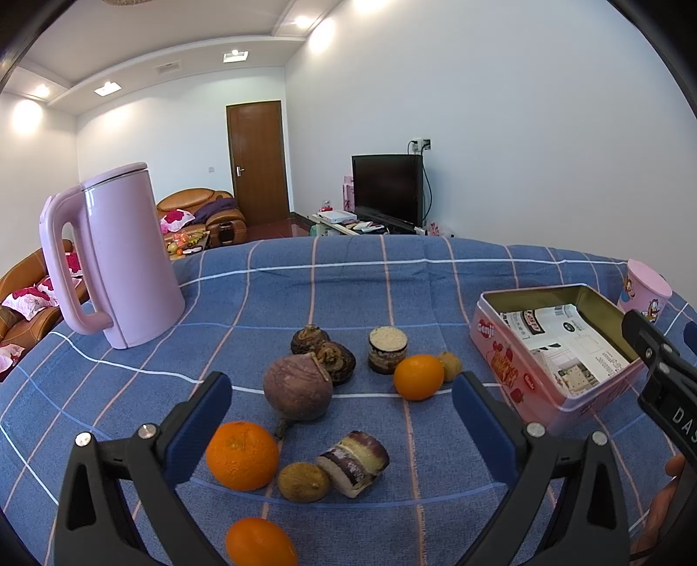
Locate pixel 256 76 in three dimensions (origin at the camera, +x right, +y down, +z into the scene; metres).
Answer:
(-1.349, -3.533, 3.006)

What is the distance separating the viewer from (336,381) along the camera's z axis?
0.683 feet

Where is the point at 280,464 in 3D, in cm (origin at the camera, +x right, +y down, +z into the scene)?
(-4.0, 11.1, 14.9)

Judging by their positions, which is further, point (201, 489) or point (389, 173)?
point (389, 173)

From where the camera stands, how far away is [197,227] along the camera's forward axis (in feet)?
8.586

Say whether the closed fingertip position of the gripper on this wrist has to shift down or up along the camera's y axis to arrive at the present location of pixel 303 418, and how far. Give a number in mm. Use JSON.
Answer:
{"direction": "down", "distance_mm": 48}

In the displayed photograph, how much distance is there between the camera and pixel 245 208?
3.894 metres

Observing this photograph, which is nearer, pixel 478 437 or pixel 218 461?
pixel 478 437

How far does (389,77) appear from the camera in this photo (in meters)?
1.432

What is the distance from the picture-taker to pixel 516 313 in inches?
10.36

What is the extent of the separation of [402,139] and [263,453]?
6.345ft

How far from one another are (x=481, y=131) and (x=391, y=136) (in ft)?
2.609

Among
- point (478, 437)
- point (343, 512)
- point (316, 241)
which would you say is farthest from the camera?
point (316, 241)

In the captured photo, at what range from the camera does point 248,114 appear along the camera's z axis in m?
3.265

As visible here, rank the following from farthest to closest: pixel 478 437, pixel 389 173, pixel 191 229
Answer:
pixel 191 229 > pixel 389 173 > pixel 478 437

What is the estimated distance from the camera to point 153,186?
300.6 cm

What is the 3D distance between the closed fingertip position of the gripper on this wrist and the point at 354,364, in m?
0.093

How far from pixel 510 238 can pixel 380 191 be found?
96.1cm

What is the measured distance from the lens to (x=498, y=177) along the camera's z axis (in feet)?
3.467

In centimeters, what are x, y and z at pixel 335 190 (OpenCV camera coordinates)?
(-6.0, -114.3, 269.5)

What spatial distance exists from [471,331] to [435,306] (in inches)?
2.28

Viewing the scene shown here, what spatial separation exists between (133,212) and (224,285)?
165 millimetres

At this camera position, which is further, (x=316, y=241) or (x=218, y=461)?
(x=316, y=241)

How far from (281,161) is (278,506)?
4487 mm

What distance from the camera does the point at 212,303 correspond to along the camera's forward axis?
0.336 m

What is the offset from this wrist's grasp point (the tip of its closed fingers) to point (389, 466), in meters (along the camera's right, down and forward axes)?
(0.031, 0.074, 0.014)

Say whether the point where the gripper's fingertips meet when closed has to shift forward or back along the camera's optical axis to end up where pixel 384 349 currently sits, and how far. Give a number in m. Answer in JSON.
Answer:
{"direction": "forward", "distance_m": 0.080}
